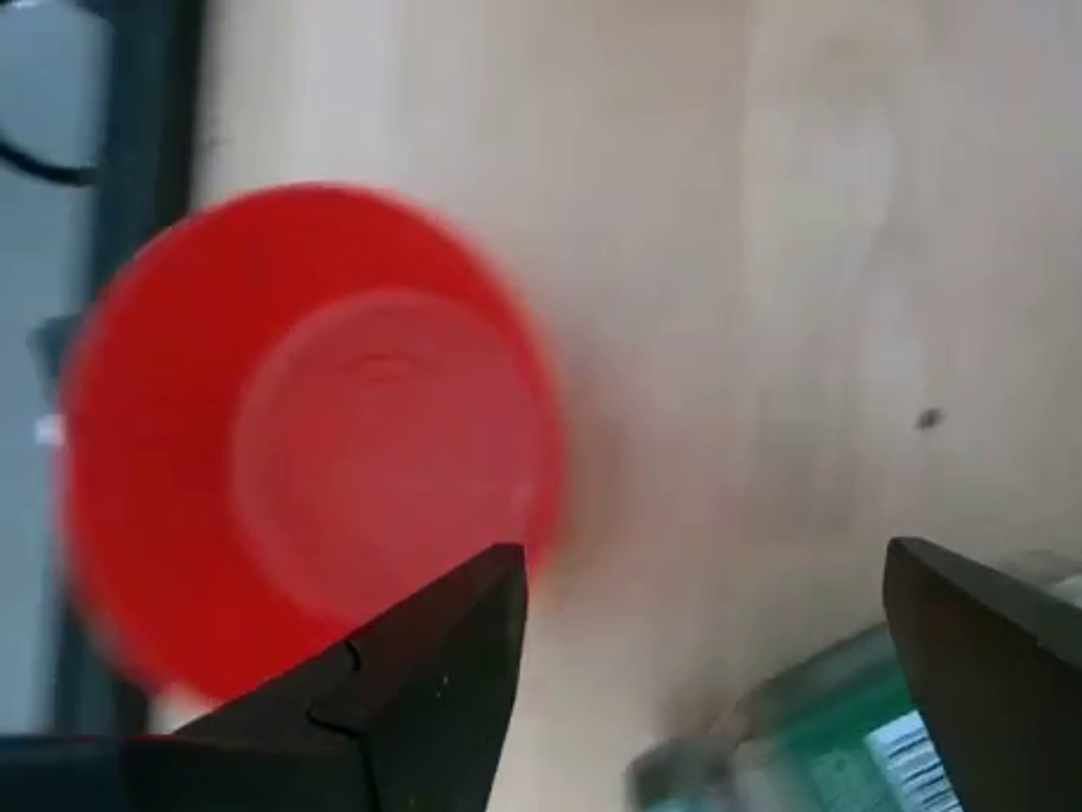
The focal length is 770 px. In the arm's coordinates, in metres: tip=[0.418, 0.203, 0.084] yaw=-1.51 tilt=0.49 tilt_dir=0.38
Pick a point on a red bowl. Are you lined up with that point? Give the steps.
Red bowl: pixel (311, 422)
Where the gripper would land: (727, 544)
Offset right in the image ≈ -0.113 m
Offset up in the image ≈ 0.033 m
Image right, in the arm's axes = (cos(yaw), sin(yaw)) = (cos(-1.51), sin(-1.51)) = (0.061, -0.998)
Image up, in the arm's axes = (-sin(yaw), cos(yaw)) = (0.998, 0.061)
Move = offset right × image right + offset up × image up = -0.113 × (0.061, -0.998) + 0.033 × (0.998, 0.061) = (0.026, 0.115) m
Target = tip + move = (0.418, 0.203) + (0.026, 0.115) = (0.444, 0.318) m
Distance to move = √(0.026² + 0.115²) = 0.118 m
Lined up (within 0.02 m)? 0.118 ≥ 0.02, so no
